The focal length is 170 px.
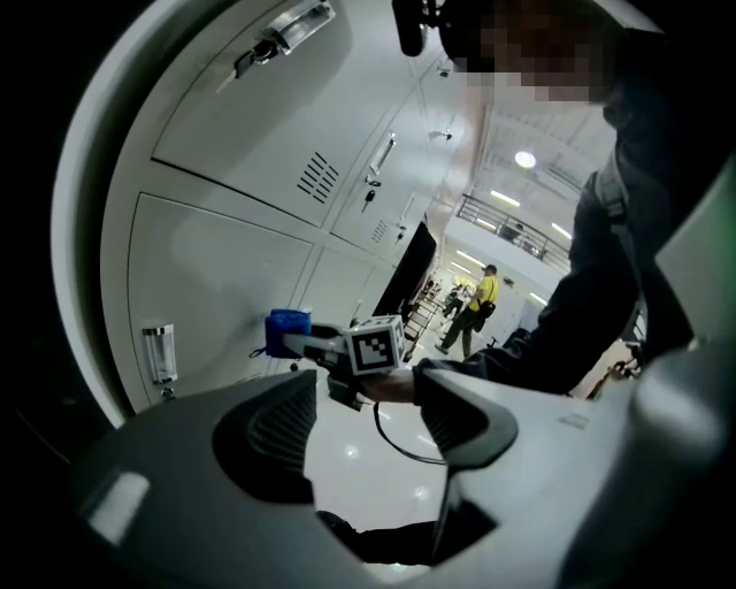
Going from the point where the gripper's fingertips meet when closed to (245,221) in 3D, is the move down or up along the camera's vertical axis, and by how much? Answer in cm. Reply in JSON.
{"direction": "up", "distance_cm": 14.1}

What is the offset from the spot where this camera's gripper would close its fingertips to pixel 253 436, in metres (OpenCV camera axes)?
(-0.057, 0.008, -0.056)

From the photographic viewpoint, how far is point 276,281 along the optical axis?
271mm

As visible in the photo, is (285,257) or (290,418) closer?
(290,418)

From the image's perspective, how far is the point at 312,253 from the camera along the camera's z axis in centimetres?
31.1

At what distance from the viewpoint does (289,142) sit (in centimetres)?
16.2

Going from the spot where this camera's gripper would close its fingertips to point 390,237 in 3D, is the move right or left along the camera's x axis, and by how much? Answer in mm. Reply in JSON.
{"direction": "right", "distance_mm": 67}

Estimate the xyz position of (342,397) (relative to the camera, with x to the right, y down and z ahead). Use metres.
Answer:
(-0.043, 0.169, 0.254)

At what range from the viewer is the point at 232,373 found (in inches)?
10.50

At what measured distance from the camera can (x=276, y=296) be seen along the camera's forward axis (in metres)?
0.287

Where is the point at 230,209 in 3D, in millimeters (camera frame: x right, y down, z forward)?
(-156, -94, 155)

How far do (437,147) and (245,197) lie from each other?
0.685m

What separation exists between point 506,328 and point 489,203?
10.264 feet

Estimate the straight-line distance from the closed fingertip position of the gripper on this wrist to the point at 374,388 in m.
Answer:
0.163

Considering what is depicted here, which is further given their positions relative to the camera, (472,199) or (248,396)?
(472,199)

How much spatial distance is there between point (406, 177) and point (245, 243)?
468mm

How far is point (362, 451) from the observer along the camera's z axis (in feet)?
2.490

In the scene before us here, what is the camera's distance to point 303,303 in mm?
362

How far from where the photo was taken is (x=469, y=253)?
3842 mm

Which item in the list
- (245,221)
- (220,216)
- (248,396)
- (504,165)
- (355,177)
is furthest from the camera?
(504,165)

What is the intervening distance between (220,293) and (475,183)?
17.787 ft

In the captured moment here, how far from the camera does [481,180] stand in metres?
3.576

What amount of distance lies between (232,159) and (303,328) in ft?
0.819

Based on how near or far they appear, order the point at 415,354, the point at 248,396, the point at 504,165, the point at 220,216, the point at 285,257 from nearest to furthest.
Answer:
1. the point at 248,396
2. the point at 220,216
3. the point at 285,257
4. the point at 415,354
5. the point at 504,165

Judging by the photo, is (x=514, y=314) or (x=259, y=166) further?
(x=514, y=314)

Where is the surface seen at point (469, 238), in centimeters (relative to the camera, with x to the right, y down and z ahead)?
(234.1, -126.0, 360.6)

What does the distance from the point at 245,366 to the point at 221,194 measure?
1.015ft
